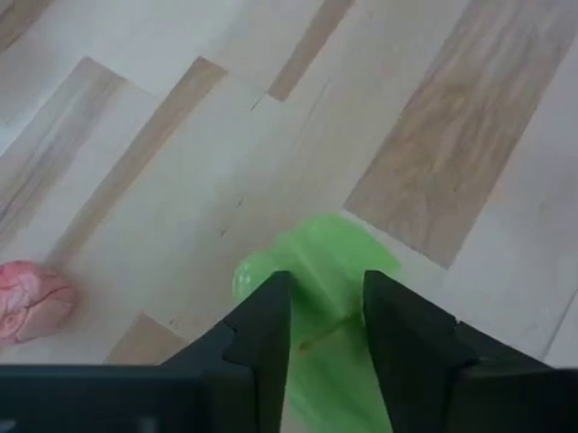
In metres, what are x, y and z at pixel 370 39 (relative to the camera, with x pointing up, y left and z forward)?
(0.077, -0.035, 0.169)

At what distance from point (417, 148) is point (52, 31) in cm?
16.8

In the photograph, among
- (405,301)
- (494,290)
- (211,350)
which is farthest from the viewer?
(494,290)

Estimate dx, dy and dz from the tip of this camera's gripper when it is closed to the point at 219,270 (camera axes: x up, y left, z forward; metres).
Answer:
(-0.001, 0.037, 0.040)

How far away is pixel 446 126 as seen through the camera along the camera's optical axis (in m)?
0.16

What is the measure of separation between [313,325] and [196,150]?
87 mm

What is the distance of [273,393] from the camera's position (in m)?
0.07

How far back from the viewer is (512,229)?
148mm

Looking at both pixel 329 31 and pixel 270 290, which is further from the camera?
pixel 329 31

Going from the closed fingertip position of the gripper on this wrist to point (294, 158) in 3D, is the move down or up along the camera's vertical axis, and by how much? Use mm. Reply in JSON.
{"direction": "up", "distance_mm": 43}

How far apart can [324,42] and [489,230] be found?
0.339 feet

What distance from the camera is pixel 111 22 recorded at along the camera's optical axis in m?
0.18

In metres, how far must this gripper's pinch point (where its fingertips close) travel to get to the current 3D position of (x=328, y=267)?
0.01

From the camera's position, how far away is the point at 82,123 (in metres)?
0.17

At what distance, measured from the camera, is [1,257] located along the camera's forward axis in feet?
0.50

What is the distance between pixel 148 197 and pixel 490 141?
13.9 cm

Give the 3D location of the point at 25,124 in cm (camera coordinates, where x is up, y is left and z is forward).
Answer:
(3.9, 11.1, 16.5)

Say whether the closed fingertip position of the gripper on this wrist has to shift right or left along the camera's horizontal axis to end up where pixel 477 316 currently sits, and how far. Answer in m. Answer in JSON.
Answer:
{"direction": "right", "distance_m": 0.058}

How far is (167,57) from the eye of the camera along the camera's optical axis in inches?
6.71

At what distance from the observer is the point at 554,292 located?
0.14 metres

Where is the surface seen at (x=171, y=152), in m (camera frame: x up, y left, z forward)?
(0.026, 0.048, 0.160)

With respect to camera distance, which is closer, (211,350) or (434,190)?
(211,350)

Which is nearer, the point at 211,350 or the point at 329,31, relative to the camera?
the point at 211,350

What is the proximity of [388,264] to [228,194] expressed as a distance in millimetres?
67

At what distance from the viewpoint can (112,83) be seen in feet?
0.55

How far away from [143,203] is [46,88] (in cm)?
7.1

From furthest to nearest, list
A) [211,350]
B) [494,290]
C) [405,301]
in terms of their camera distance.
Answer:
[494,290] → [405,301] → [211,350]
